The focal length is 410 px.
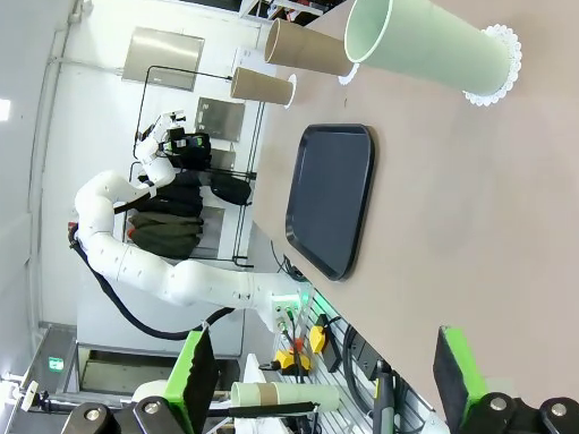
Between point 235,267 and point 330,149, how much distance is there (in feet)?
13.502

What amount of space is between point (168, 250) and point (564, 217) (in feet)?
14.140

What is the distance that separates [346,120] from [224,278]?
59.6cm

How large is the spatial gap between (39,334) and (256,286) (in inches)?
183.48

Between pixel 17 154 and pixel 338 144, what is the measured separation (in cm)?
410.0

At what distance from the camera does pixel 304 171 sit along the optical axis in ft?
2.974

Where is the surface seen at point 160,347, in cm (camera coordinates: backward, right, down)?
(-447.7, -151.6, 150.4)

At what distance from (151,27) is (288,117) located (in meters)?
4.029

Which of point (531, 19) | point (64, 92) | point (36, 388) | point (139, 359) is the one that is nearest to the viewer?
point (531, 19)

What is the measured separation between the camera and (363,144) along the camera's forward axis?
0.659 meters

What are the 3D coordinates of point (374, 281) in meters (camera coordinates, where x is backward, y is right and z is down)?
(-0.581, 0.122, 0.093)

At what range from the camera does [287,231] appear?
932 millimetres

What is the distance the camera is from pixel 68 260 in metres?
4.523

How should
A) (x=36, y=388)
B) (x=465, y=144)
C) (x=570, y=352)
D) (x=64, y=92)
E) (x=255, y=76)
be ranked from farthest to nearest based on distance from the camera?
(x=64, y=92), (x=255, y=76), (x=36, y=388), (x=465, y=144), (x=570, y=352)

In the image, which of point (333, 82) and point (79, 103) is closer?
point (333, 82)

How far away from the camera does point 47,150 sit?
4.285 meters

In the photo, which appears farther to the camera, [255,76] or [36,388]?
[255,76]

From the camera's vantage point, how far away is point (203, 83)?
446.8 centimetres

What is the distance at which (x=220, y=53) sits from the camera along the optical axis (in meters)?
4.463

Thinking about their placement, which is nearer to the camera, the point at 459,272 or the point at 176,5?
the point at 459,272

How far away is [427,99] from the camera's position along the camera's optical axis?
1.654 ft

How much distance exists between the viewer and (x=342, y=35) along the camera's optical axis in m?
0.796

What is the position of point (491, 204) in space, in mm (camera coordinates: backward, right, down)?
(-384, 204, -13)
